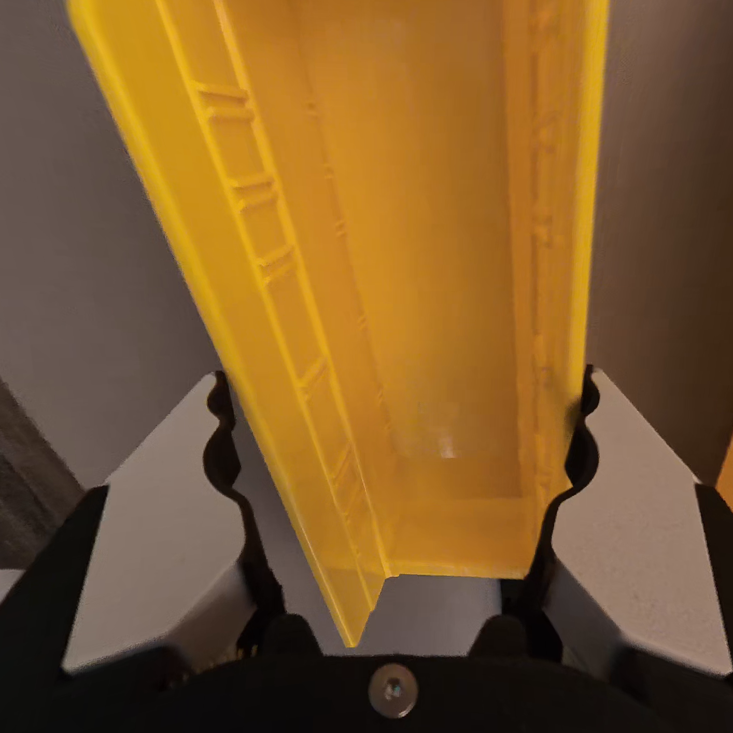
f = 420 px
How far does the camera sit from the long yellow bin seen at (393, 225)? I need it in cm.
19.8 centimetres.

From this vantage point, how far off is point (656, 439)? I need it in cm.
Somewhere near 8.8 centimetres.

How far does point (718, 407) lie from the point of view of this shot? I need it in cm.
Looks like 20.1 centimetres.

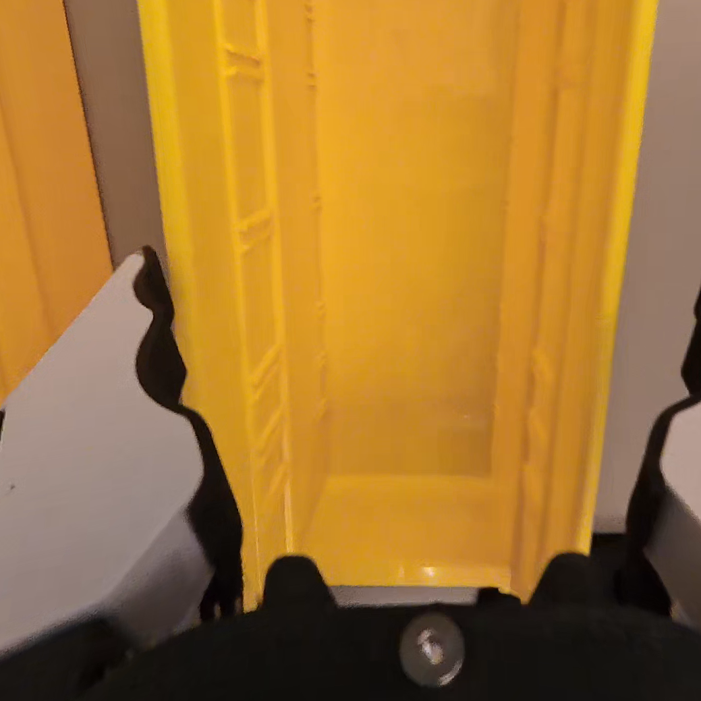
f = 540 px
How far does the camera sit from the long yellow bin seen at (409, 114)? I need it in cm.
20.1 centimetres.

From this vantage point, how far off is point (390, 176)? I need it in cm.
Somewhere near 21.2 centimetres.

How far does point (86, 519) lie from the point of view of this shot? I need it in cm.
Looks like 7.6 centimetres.

